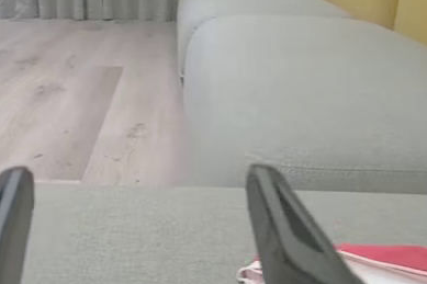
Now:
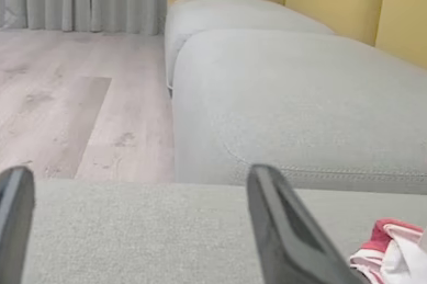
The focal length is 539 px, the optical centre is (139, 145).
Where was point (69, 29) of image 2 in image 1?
[81, 17]
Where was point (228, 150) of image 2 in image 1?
[237, 145]
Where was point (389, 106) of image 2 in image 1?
[408, 96]
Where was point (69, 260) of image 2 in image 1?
[58, 281]
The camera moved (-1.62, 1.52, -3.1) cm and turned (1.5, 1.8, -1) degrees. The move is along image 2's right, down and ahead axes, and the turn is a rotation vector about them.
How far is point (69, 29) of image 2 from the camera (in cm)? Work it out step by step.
Same point in image 1: (81, 17)
Lens distortion: small
Corrected for the turn = (81, 17) rotated by (-1.5, -1.8, 1) degrees = (66, 30)
Parallax in x = 66 − 69 = -3 px, too small to triangulate
Depth by eye ≈ 373.9 cm
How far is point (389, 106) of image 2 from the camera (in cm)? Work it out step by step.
Same point in image 1: (408, 96)
Lens distortion: small
Corrected for the turn = (408, 96) rotated by (-1.5, -1.8, 1) degrees = (387, 115)
Parallax in y = 115 − 106 = 9 px, too small to triangulate
Depth by eye ≈ 80.4 cm
